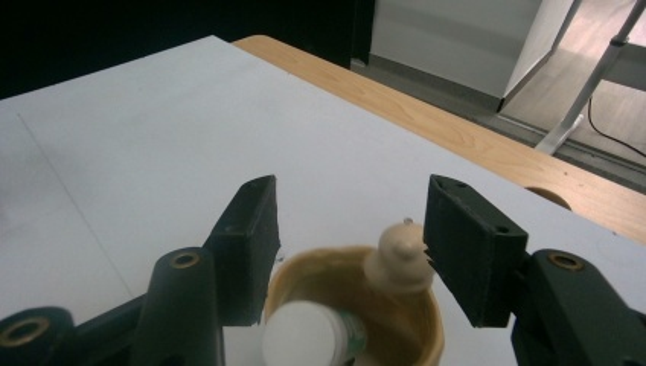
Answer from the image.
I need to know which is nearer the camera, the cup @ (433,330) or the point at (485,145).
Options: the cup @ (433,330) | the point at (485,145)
the cup @ (433,330)
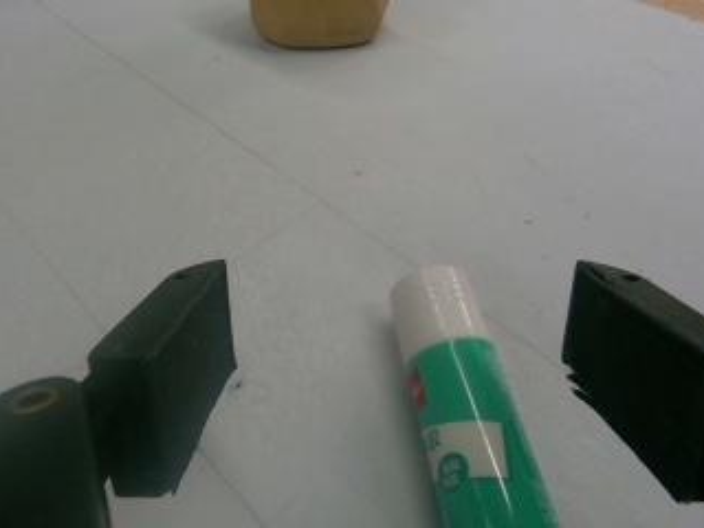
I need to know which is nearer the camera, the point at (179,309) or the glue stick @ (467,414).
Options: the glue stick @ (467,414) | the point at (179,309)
the point at (179,309)
